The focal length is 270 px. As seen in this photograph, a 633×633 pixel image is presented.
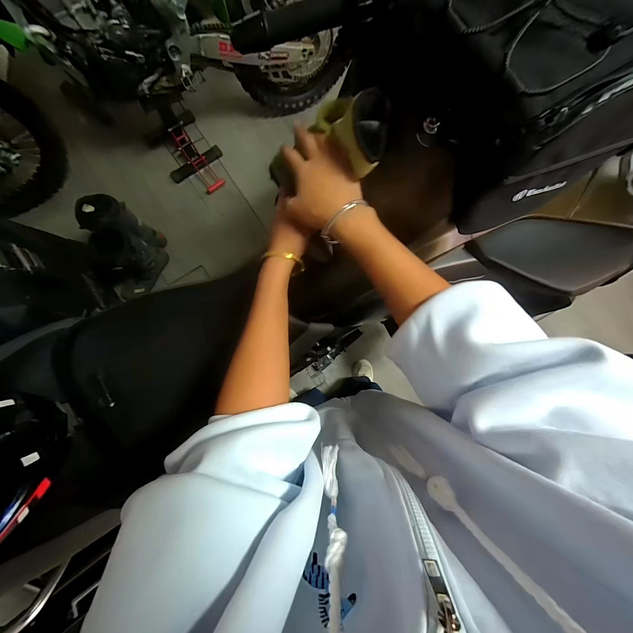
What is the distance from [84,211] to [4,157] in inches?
17.38

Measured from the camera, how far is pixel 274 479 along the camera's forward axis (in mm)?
226

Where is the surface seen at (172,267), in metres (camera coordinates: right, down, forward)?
(-0.739, -0.255, 1.381)

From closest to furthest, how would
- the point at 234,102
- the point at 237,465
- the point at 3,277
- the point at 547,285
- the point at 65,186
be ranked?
the point at 237,465, the point at 547,285, the point at 3,277, the point at 65,186, the point at 234,102

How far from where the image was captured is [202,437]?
0.233 meters

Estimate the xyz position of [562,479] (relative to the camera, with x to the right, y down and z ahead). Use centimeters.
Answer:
(14.5, 9.6, 15.8)

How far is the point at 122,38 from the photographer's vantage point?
2.964ft

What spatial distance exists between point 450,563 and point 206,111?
2.018m

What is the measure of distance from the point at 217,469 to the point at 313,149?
0.348 metres

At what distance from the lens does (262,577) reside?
0.161 m

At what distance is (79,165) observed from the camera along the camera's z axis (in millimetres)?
1404

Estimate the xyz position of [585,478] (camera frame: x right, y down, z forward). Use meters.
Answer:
(0.153, 0.093, 0.153)

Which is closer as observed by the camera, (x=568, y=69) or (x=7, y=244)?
(x=568, y=69)

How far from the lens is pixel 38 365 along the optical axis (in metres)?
0.420

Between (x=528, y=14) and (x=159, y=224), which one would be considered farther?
(x=159, y=224)

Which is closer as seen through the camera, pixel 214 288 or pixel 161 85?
pixel 214 288

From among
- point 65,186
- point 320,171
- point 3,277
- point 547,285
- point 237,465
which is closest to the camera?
point 237,465

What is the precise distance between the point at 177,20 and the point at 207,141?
0.609 metres

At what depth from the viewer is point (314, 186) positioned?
1.002 feet

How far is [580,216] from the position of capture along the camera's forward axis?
39.8 centimetres

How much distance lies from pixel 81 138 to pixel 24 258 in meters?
1.402

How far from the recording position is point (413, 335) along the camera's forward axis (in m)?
0.261

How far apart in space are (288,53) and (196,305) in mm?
1288
